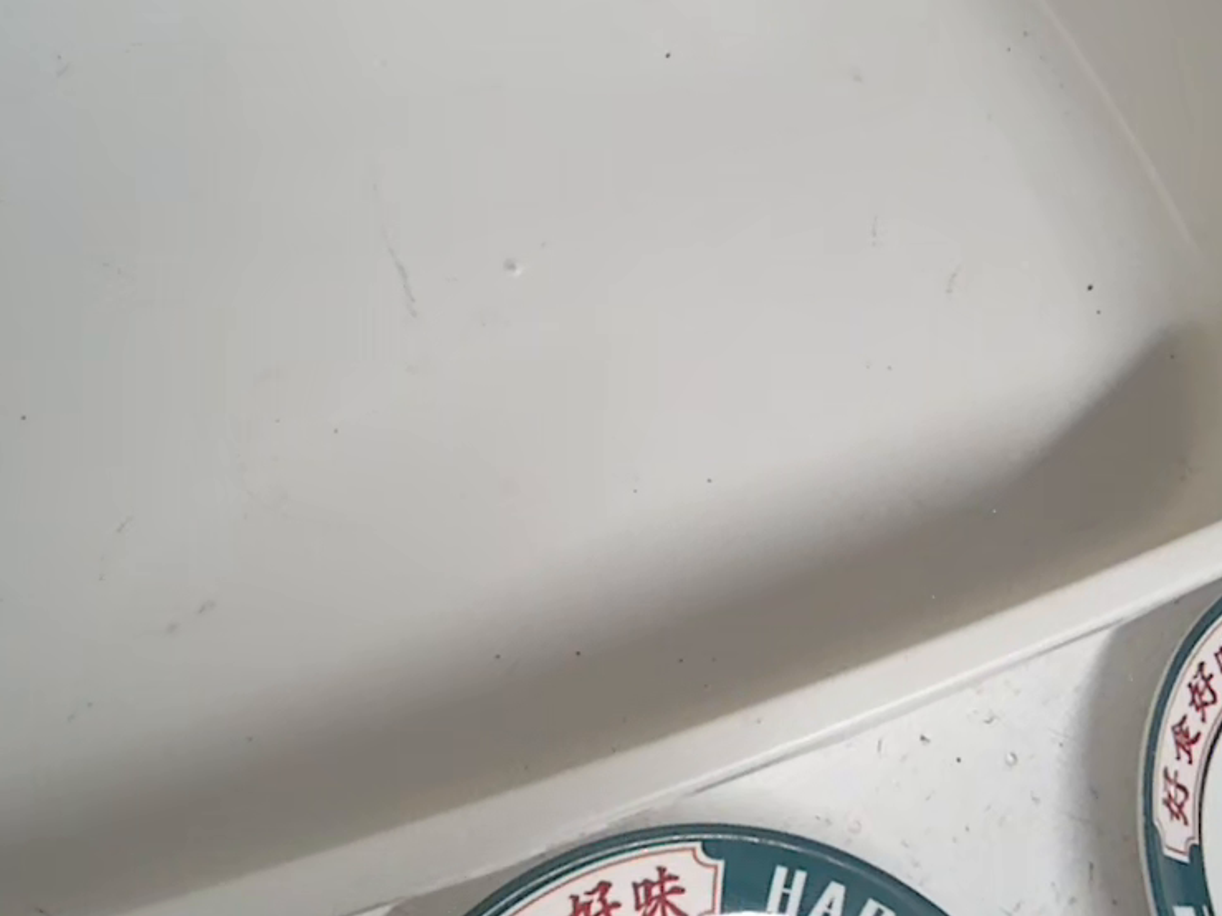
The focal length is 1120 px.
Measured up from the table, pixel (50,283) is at 0.6 in.
